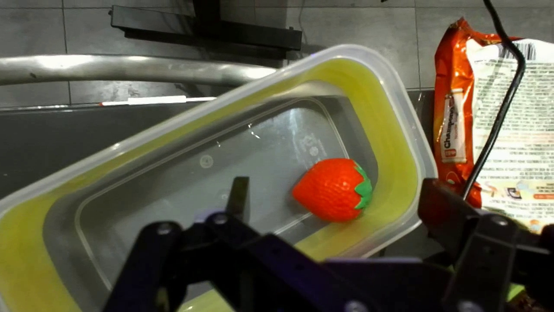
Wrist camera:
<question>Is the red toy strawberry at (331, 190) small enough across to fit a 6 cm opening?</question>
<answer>yes</answer>
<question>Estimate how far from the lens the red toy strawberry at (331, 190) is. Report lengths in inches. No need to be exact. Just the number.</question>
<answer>8</answer>
